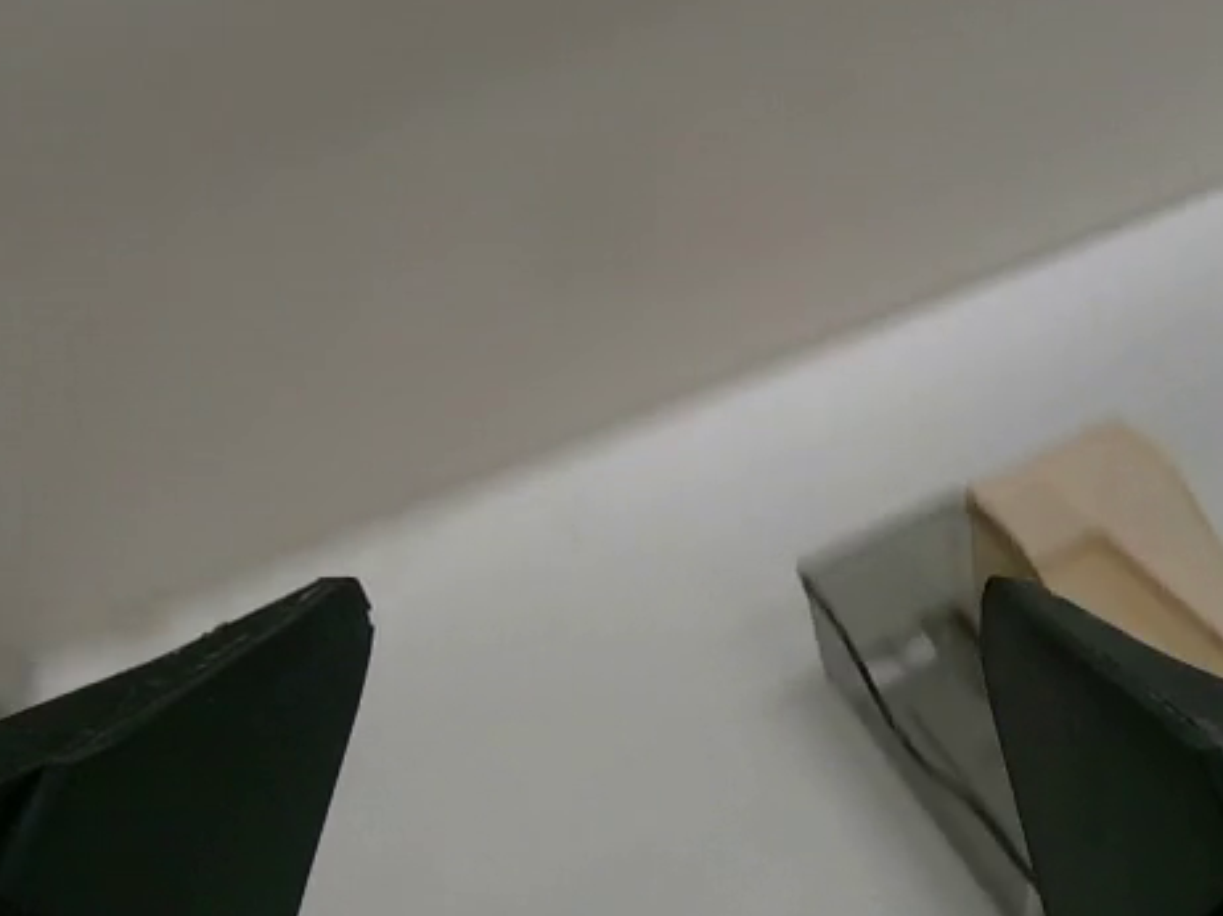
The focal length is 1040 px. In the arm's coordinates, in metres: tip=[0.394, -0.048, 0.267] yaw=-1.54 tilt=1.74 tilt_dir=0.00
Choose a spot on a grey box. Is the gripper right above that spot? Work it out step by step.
Grey box: pixel (896, 591)
Going straight down, the gripper lands: below the picture
Error right in the picture: about 0.053 m
Error up in the picture: about 0.215 m
Picture right, in the arm's axes = (cos(yaw), sin(yaw)) = (cos(-1.54), sin(-1.54)) = (0.031, -1.000)
Picture up, in the arm's axes = (-sin(yaw), cos(yaw)) = (1.000, 0.031)
Move = error right * picture right + error up * picture up = 0.053 * (0.031, -1.000) + 0.215 * (1.000, 0.031) = (0.217, -0.046) m
Target = tip + move = (0.394, -0.048) + (0.217, -0.046) = (0.611, -0.094) m
Length of the move = sqrt(0.217^2 + (-0.046)^2) = 0.222 m
Lined up (within 0.02 m)? 0.222 >= 0.02, so no
